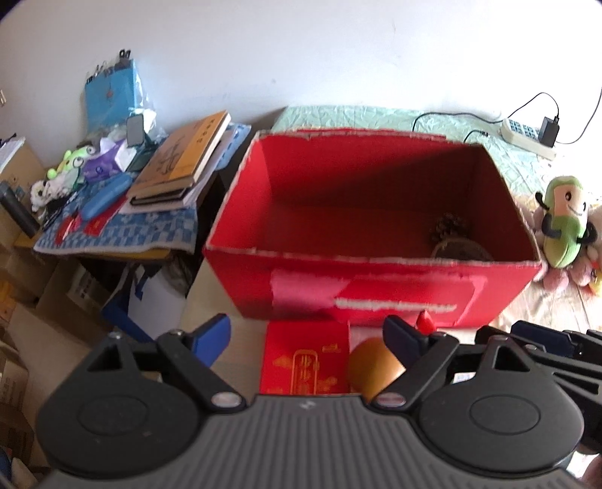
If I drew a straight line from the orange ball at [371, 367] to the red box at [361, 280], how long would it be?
6.9cm
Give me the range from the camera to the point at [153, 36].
50.8cm
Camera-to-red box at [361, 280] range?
22.2cm
